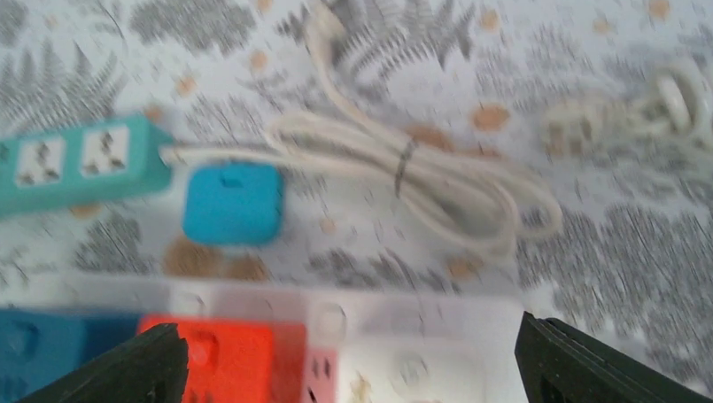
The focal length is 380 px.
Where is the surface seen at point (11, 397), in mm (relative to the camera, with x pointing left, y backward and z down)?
(145, -155, 82)

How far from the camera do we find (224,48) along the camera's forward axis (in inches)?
12.21

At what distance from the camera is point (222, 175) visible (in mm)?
257

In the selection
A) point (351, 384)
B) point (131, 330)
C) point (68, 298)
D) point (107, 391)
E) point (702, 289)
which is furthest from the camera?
point (68, 298)

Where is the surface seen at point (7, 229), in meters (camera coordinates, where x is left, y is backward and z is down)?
(0.267, -0.284, 0.022)

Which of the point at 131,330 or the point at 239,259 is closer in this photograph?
the point at 131,330

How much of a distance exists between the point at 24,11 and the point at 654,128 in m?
0.524

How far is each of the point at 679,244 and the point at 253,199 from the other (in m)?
0.261

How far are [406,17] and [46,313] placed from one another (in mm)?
293

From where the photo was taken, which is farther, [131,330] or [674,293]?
[674,293]

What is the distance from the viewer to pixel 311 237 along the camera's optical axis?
25.3 centimetres

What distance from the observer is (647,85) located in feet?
0.841

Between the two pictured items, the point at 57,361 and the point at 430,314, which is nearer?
the point at 57,361

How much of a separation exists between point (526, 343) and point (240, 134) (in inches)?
9.59

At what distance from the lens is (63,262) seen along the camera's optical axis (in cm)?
27.0

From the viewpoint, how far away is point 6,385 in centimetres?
15.7

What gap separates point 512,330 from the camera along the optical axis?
194mm

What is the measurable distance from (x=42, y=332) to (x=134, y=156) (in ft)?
0.420

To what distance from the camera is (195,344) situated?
0.151 metres

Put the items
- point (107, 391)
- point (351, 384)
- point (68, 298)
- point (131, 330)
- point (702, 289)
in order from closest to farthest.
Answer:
1. point (107, 391)
2. point (351, 384)
3. point (131, 330)
4. point (702, 289)
5. point (68, 298)

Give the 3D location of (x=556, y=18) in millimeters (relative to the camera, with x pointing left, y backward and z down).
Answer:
(-146, -280, -134)

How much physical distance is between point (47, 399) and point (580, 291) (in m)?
0.245

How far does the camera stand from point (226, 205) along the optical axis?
24.9cm
